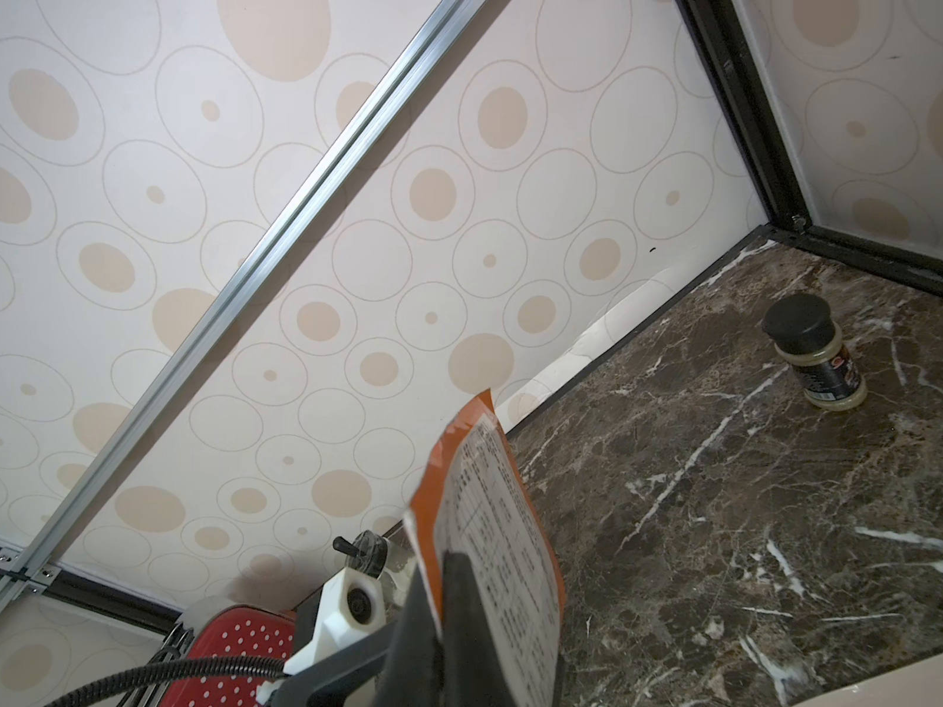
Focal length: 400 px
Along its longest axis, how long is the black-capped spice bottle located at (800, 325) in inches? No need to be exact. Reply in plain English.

Around 4 in long.

